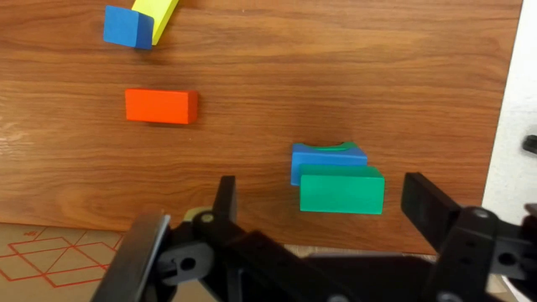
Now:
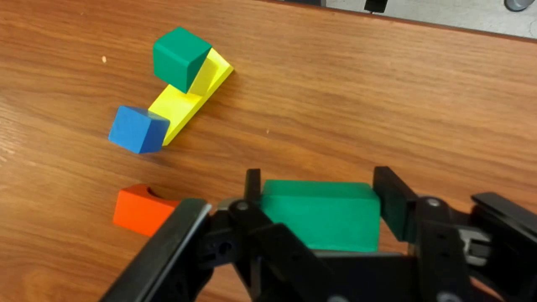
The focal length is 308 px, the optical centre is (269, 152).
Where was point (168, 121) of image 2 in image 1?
[152, 19]
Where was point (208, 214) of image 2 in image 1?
on the gripper
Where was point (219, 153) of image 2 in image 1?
[204, 41]
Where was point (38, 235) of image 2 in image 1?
[60, 158]
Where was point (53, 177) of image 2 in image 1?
[56, 103]
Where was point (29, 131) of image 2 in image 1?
[18, 65]
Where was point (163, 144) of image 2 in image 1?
[153, 43]
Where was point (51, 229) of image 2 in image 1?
[70, 149]
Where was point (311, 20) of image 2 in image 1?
out of view
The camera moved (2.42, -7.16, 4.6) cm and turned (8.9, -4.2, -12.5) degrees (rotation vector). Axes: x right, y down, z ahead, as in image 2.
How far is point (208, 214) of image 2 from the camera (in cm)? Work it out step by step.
Match in image 1: it moves with the camera, so can't triangulate
Depth by eye ≈ 11.6 cm
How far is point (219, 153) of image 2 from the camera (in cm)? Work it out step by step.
Match in image 1: (204, 41)
Lens distortion: small
Corrected for the turn = (204, 41) rotated by (-8.9, 4.2, 12.5) degrees = (249, 85)
Parallax in y = 85 - 153 = -68 px
Pixels from centre = 85 - 152 = -67 px
Depth = (focal length · move down - pixels from centre · move ahead) / parallax = (308 · (-7.16) - (-67) · 4.6) / (-68) = (-2205.28 - (-308.2)) / (-68) = -1897.08 / (-68) = 27.9 cm
